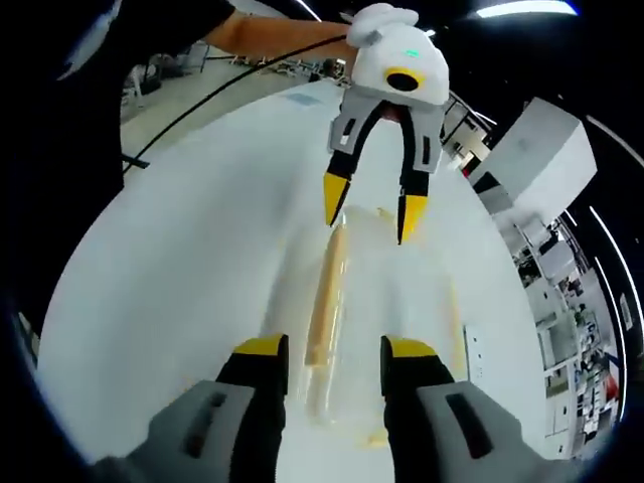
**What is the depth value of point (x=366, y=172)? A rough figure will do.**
Around 46 centimetres.

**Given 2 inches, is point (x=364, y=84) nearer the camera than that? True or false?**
False.

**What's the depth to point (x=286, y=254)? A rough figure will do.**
Around 24 centimetres.

